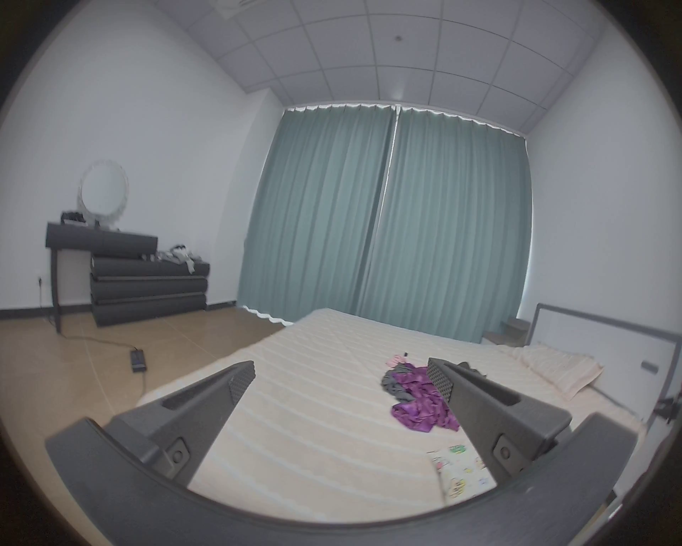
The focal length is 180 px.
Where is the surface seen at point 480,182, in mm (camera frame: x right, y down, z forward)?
(1492, -968, 1546)

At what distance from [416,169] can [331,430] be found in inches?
85.23

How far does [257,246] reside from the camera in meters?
2.142

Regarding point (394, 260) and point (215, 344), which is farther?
point (394, 260)

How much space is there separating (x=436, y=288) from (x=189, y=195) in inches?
109.88

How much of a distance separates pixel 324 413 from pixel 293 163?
7.995 ft

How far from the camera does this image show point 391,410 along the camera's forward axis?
0.471m

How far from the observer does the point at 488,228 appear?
5.055ft

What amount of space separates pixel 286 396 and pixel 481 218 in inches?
84.59

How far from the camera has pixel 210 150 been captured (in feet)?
5.242

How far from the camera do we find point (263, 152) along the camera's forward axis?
2036 mm

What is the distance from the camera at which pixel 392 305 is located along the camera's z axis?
178.6cm

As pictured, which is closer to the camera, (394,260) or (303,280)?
(394,260)

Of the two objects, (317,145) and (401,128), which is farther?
(317,145)

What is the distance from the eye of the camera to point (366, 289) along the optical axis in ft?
5.992

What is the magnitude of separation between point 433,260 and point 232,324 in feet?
6.957

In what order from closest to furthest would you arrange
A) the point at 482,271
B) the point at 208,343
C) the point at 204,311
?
the point at 208,343 < the point at 482,271 < the point at 204,311

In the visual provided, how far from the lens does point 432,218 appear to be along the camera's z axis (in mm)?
1684

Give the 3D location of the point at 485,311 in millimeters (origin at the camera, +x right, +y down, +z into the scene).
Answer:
(1492, 397, 1569)

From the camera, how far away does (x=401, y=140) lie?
1.737 meters

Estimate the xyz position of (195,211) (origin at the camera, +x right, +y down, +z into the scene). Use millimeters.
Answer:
(-1662, -708, 1707)

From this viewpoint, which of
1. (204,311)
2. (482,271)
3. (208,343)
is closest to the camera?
(208,343)

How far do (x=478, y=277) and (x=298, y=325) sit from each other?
1732 mm
